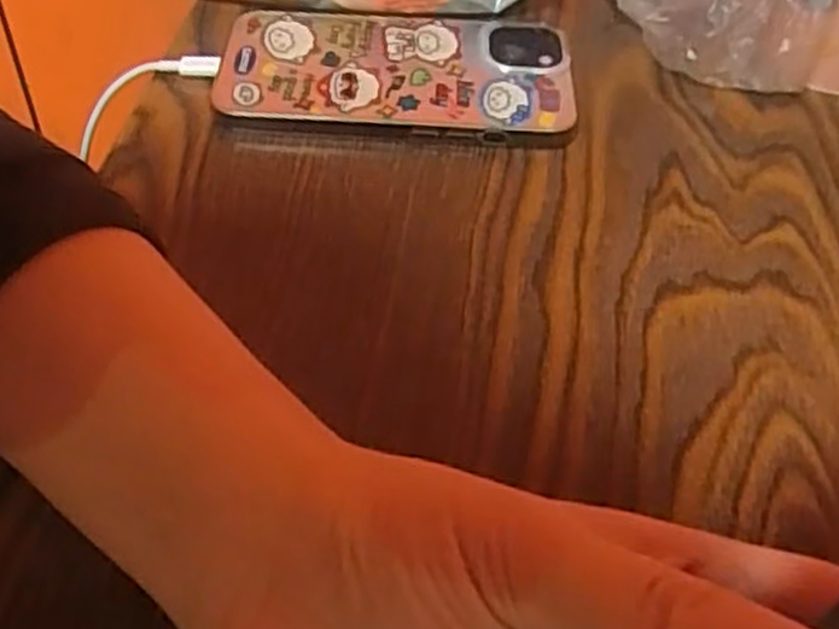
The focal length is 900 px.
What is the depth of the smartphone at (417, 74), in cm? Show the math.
Edges: (217, 70), (574, 86)
True span across the view ≈ 15.3 cm
Span in the image = √((574 - 217)² + (86 - 70)²) = 357 px
Depth = focal length · true span / span in the image = 900 · 15.3 / 357 = 38.6 cm
